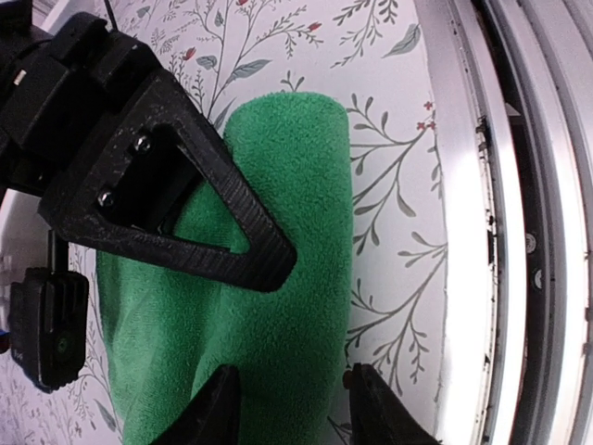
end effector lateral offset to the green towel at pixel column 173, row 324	Left 1.9 in.
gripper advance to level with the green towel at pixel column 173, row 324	0.9 in.
